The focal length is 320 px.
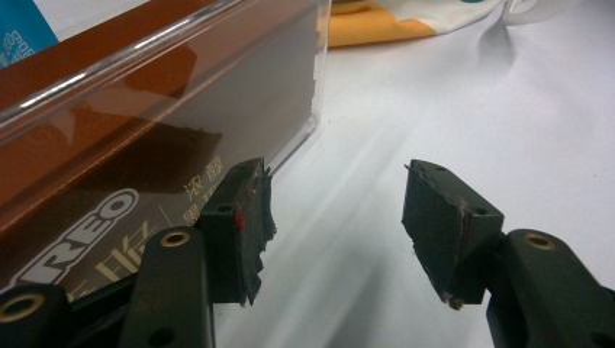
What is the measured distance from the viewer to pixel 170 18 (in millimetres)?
99

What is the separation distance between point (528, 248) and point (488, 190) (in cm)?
9.1

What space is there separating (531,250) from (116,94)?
0.088m

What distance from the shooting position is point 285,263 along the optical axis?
0.391 feet

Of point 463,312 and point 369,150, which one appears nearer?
point 463,312

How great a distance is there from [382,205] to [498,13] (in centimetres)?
20.4

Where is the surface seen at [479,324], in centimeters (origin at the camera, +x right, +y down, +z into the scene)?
(6.0, 5.2, 10.9)

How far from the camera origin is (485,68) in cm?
19.8

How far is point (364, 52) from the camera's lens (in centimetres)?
20.2

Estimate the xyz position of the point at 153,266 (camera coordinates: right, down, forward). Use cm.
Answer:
(-2.8, 1.7, 5.6)

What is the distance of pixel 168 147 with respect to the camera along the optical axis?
81mm

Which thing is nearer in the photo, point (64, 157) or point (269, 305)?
point (64, 157)

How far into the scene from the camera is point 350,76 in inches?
7.41

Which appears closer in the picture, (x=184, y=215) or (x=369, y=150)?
(x=184, y=215)

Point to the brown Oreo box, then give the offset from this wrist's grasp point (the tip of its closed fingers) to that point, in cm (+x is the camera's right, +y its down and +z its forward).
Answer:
(109,145), offset (-5.2, -0.8, -4.4)

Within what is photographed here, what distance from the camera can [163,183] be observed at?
0.277 ft

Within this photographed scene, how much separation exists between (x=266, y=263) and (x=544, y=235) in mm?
87

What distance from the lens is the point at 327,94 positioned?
7.01 inches
